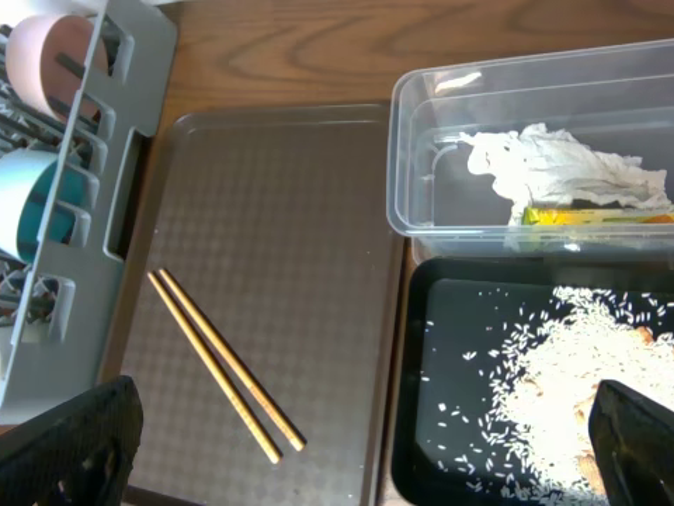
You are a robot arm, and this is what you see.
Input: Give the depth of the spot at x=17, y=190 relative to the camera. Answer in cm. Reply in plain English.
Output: The distance between the lens and the spot at x=17, y=190 is 42.0 centimetres.
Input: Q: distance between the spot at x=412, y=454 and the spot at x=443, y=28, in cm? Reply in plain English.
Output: Straight-line distance, the spot at x=412, y=454 to the spot at x=443, y=28: 40.9 centimetres.
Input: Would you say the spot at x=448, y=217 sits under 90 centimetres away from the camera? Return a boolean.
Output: True
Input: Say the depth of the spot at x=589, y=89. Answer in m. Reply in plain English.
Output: Relative to the camera, the spot at x=589, y=89 sits at a depth of 0.362 metres.
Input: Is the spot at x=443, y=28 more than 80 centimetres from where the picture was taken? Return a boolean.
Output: False
